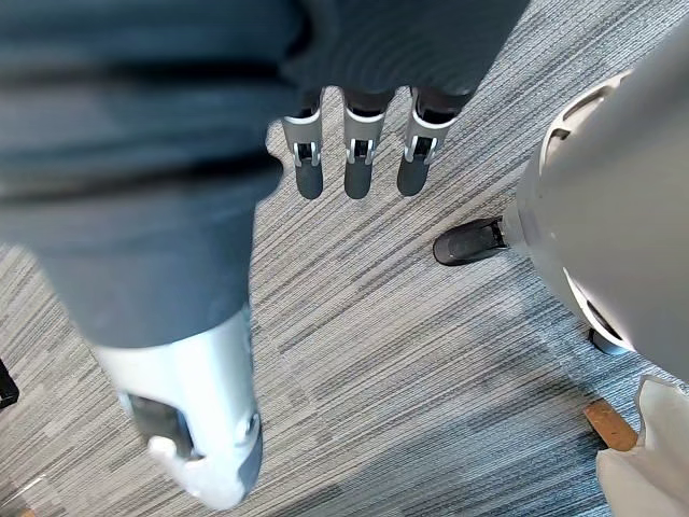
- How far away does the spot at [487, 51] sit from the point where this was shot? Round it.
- 7 centimetres, roughly.
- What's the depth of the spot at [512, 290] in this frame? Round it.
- The camera is 53 centimetres from the spot at [512, 290].
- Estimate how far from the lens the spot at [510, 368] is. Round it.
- Looks like 55 centimetres.
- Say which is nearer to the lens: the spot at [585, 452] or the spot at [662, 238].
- The spot at [662, 238] is the nearer one.
